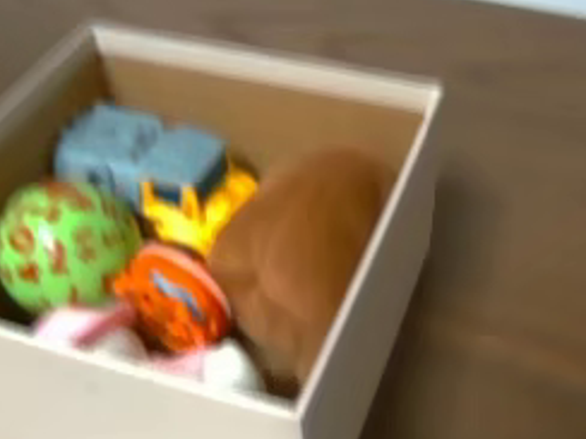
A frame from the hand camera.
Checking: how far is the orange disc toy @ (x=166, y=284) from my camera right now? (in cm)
33.0 cm
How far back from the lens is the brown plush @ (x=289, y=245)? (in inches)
12.6 in
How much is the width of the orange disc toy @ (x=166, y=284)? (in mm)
51 mm
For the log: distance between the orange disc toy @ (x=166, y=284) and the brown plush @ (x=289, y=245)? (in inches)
2.2 in
